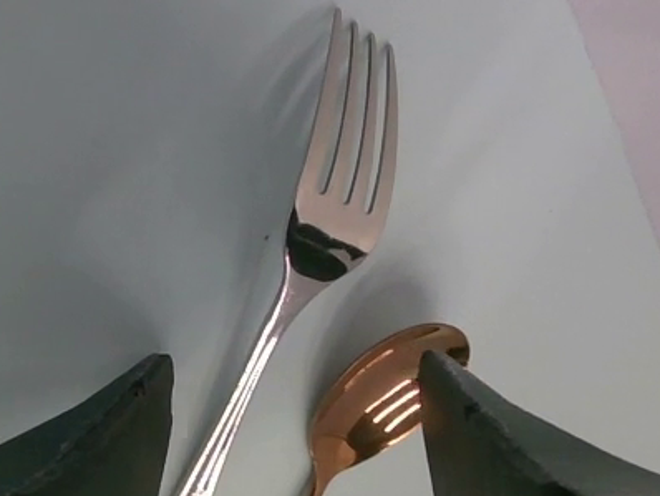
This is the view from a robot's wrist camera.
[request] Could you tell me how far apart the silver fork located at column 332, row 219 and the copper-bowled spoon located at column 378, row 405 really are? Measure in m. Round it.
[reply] 0.05 meters.
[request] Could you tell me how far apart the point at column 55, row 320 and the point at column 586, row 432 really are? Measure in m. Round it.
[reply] 0.22 meters.
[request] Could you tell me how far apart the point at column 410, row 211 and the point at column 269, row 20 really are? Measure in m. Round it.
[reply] 0.06 meters.
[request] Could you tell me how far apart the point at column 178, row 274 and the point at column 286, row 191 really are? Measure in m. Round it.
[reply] 0.03 meters.
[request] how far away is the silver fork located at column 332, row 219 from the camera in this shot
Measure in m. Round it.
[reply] 0.14 meters.
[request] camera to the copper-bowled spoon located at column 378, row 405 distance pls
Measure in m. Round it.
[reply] 0.17 meters.
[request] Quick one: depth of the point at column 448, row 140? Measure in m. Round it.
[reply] 0.18 meters.
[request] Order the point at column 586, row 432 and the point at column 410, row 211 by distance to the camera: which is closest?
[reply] The point at column 410, row 211.
